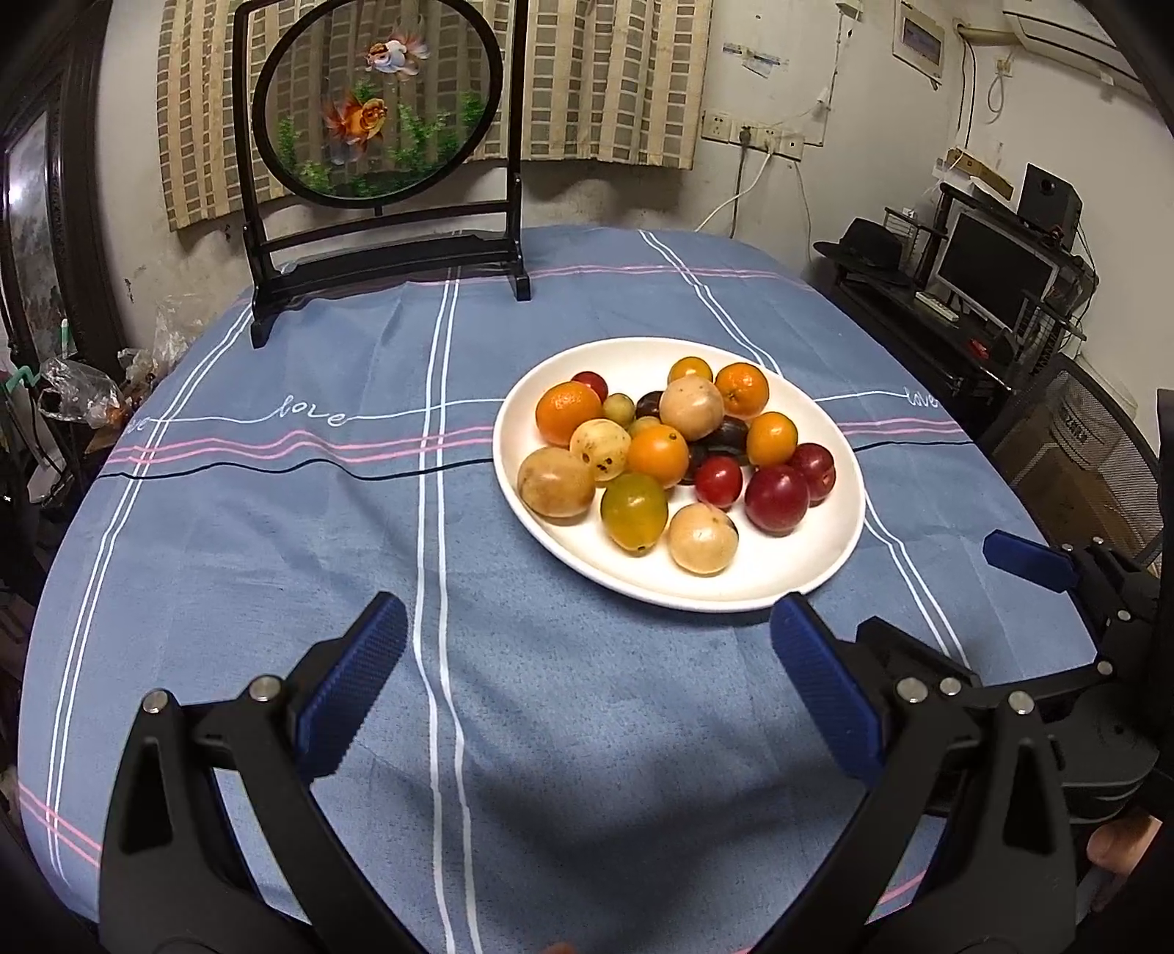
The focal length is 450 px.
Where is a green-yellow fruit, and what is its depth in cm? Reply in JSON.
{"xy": [633, 511], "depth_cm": 24.1}
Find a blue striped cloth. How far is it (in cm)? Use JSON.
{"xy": [294, 551], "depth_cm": 23.5}
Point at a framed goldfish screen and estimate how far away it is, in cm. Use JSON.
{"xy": [378, 103], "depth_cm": 34.6}
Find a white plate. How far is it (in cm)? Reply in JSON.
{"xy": [815, 558], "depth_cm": 24.4}
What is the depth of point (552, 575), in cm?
24.8
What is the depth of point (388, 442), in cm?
31.7
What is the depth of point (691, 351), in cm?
37.8
